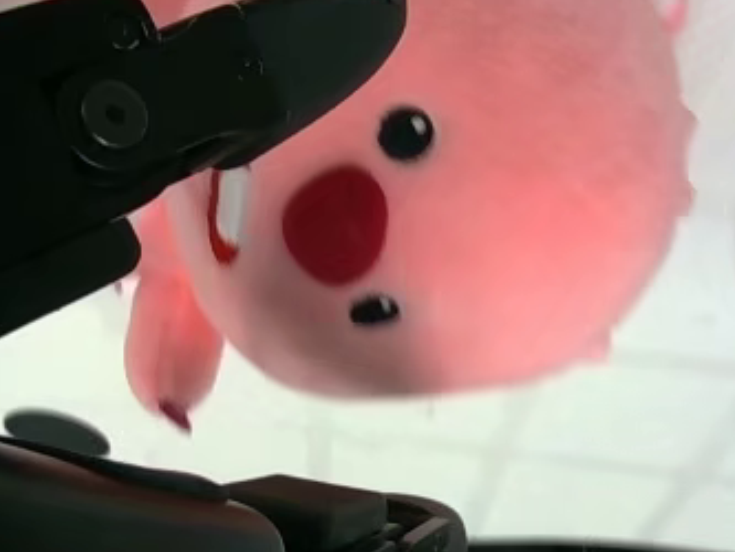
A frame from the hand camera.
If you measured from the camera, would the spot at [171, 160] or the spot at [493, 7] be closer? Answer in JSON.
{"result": "spot at [171, 160]"}
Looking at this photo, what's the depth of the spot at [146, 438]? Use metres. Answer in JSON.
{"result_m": 0.443}
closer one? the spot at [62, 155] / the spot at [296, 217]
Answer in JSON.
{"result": "spot at [62, 155]"}
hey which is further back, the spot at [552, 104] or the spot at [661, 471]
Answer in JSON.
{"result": "spot at [661, 471]"}
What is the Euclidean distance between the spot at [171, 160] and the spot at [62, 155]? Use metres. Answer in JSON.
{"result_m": 0.012}
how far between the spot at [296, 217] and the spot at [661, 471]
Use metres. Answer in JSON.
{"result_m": 0.322}
